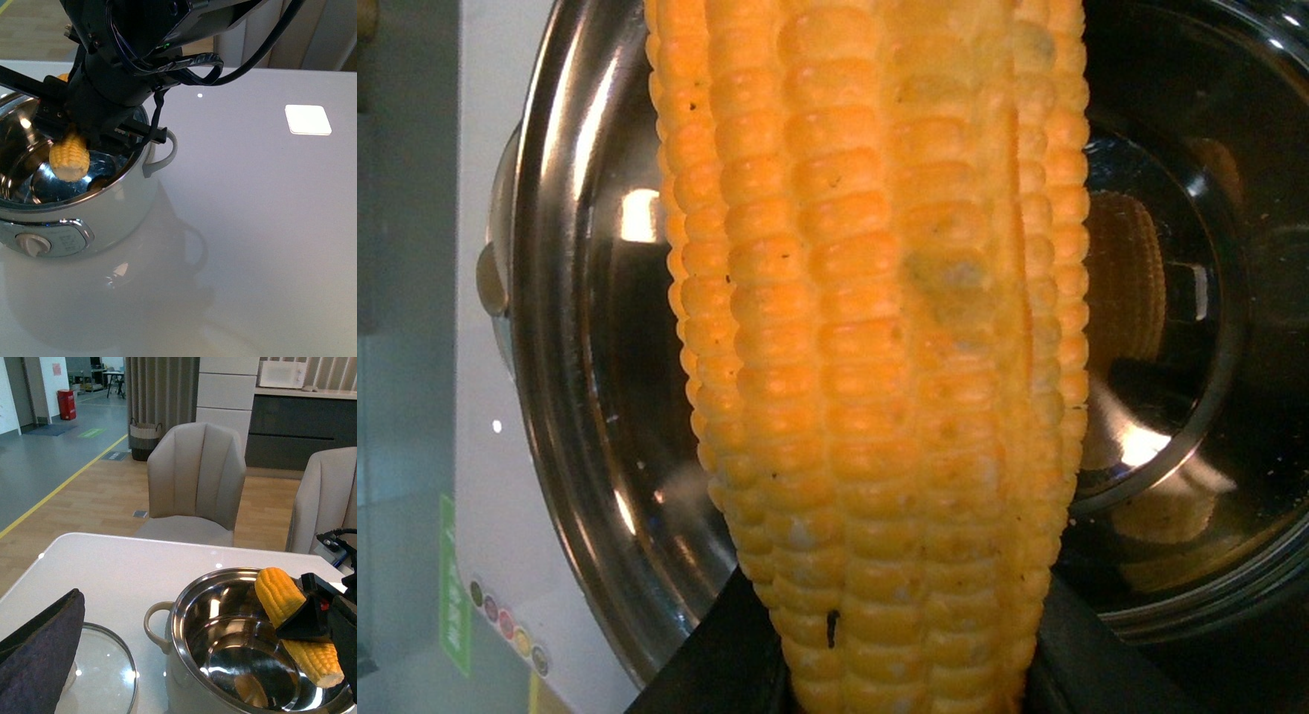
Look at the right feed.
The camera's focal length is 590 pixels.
From where the camera sits, does point [648, 658] lie nearer than point [971, 123]? Return a boolean. -> False
Which is farther away in this picture, the corn near [878, 341] or point [654, 653]? -> Point [654, 653].
the depth at point [754, 542]? [cm] A rough figure will do. Say it as you would aloud. -> Six centimetres.
How far from the camera would you say point [1029, 630] is? [cm] A rough figure will do. Say it as you would aloud. -> Six centimetres.
How far from the camera would you say point [1208, 425] is? [cm] A rough figure will do. Say it as you would aloud. -> Seventeen centimetres.
What distance is there between the corn near [878, 341] and point [1208, 425]? [cm] A rough figure will do. Say it as you would aloud. -> Fifteen centimetres.
I want to know how far point [1227, 579] is from the camera. [cm] A rough figure will do. Say it as you would aloud. -> Fifteen centimetres.
